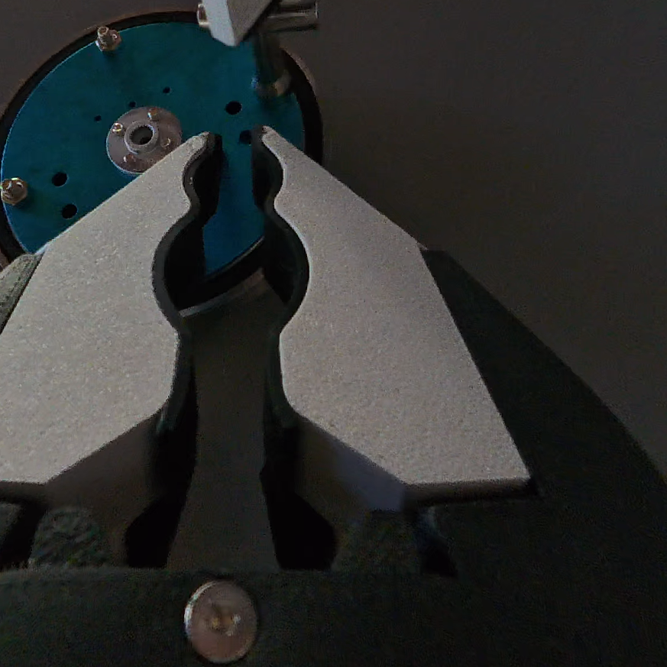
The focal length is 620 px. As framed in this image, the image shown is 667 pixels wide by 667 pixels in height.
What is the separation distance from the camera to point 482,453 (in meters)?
0.075

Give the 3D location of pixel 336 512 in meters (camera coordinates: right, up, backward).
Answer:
(0.000, -0.019, -0.079)

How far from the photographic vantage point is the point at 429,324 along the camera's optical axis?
0.287 ft

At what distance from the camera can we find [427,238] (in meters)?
0.167

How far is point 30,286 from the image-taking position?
0.278 ft

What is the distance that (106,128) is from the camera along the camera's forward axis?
0.482ft

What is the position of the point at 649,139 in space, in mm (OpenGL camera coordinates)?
(83, 54, -171)

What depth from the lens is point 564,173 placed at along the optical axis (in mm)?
170

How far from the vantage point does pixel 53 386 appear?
74mm

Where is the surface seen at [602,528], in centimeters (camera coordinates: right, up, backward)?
(2.5, -1.7, -7.1)

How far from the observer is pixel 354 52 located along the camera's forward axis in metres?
0.180

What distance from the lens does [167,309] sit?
0.085 metres
